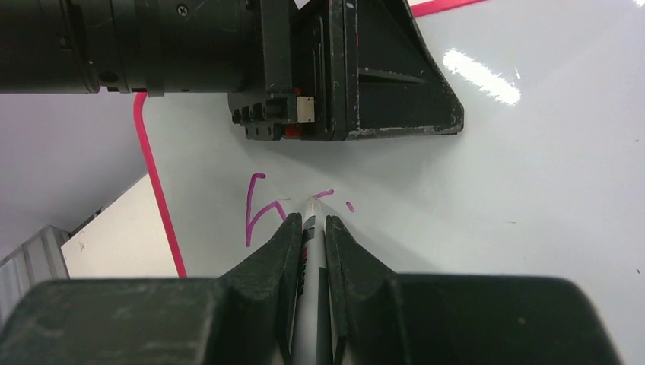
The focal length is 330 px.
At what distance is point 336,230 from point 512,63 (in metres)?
0.117

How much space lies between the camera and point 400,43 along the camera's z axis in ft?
0.441

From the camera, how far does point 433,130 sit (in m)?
0.148

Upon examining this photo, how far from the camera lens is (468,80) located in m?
0.160

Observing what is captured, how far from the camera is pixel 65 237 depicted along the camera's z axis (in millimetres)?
483

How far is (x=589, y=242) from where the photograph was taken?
0.524 feet

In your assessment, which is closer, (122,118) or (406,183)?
(406,183)

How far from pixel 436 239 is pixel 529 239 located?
0.148 ft

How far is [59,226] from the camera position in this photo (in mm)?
492

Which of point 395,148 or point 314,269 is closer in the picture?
point 314,269

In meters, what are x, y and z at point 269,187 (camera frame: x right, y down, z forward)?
(-0.029, 0.003, 0.193)

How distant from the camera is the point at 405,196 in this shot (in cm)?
17.9

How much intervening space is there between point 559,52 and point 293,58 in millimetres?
122

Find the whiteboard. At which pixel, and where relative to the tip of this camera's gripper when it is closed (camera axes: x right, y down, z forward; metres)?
(494,190), offset (0.091, -0.014, 0.017)

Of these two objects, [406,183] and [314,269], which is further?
[406,183]

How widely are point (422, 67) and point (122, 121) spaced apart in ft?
1.522

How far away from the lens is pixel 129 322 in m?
0.030

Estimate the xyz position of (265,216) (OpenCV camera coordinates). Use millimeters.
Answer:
(-32, 20, 195)

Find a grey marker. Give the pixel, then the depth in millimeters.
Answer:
(310, 251), 113 millimeters
